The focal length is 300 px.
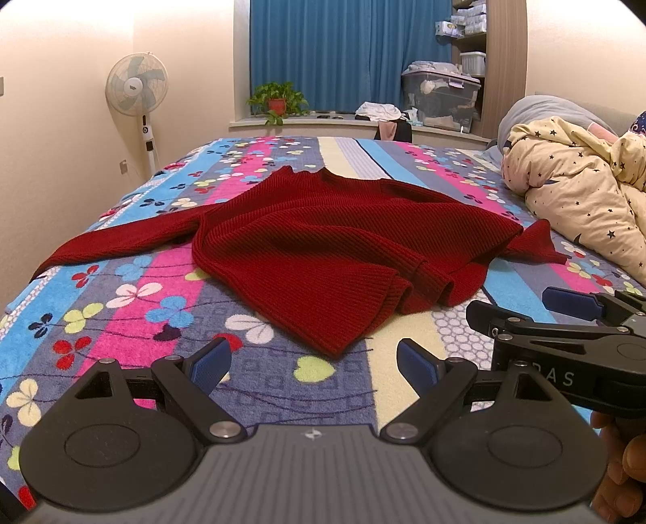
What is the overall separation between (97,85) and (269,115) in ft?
4.072

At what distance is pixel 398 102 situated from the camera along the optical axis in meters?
2.328

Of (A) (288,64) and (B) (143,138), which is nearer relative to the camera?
(B) (143,138)

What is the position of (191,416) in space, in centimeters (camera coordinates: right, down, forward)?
(-3.0, 3.6, 6.3)

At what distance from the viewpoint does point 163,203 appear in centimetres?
68.5

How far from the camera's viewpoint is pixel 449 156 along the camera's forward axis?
1330 millimetres

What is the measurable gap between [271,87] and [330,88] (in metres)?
0.623

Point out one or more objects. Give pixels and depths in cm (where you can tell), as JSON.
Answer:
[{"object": "storage box", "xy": [439, 94], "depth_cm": 182.9}, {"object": "striped floral cover", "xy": [133, 306], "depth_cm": 35.4}, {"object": "cream star-print duvet", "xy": [585, 201]}, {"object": "dark red knitted sweater", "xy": [323, 246], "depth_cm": 43.5}, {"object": "standing fan", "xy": [137, 88], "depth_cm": 137.2}, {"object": "plant", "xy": [279, 100], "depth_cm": 196.2}]

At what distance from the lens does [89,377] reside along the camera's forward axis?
72 millimetres

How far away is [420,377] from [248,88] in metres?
2.692

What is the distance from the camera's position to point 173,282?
40.7cm

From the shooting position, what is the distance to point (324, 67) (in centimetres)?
218.8

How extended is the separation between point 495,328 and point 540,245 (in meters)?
0.494

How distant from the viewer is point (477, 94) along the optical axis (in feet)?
5.869

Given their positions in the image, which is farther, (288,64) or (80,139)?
(288,64)

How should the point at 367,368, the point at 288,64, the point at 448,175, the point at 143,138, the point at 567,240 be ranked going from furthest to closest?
the point at 288,64 → the point at 143,138 → the point at 448,175 → the point at 567,240 → the point at 367,368

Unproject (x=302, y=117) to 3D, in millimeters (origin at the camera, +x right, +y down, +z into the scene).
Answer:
(-99, -1150, 2061)

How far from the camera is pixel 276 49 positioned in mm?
2086
